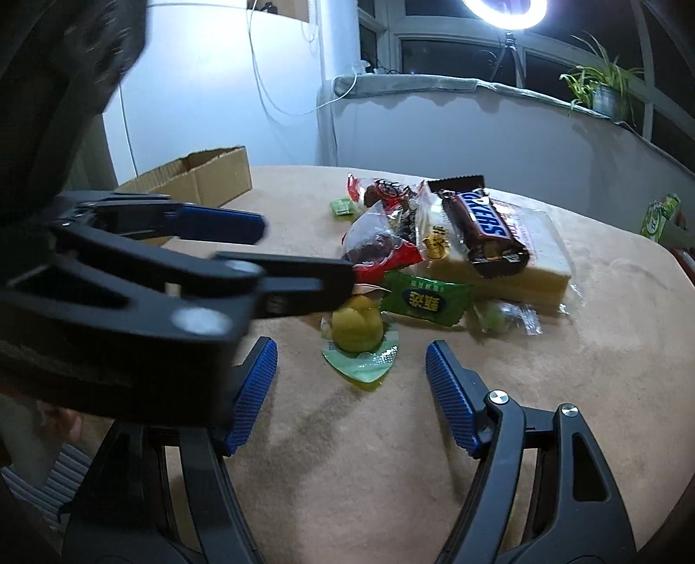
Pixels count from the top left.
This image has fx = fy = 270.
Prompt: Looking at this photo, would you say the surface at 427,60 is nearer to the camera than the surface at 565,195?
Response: No

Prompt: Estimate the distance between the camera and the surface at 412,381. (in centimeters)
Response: 11.3

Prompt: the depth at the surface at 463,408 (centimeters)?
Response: 7.2

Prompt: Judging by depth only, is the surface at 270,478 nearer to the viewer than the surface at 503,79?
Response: Yes

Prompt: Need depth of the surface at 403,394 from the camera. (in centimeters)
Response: 10.8

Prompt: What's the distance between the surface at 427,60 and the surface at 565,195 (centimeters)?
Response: 108.5

